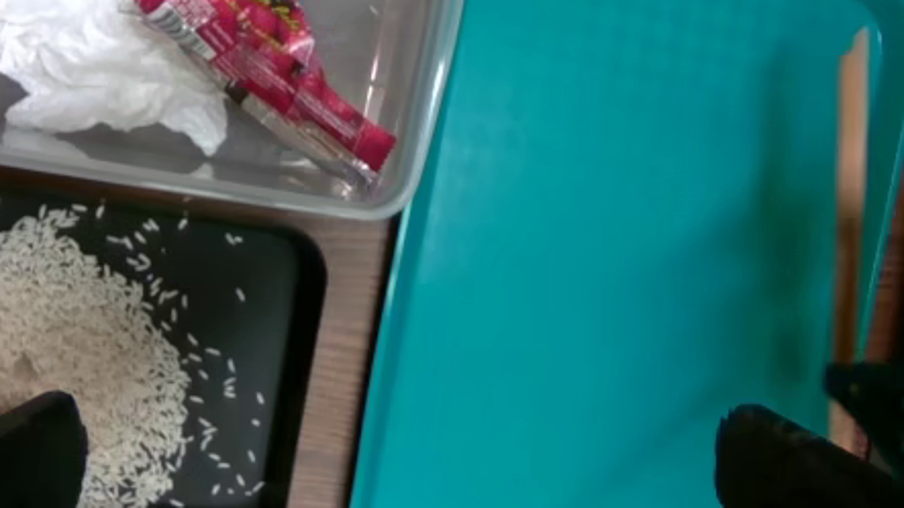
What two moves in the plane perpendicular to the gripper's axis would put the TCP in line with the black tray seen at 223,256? 9.1 cm to the left, 10.3 cm down.
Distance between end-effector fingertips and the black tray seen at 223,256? 25.8 cm.
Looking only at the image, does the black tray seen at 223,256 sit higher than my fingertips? Yes.
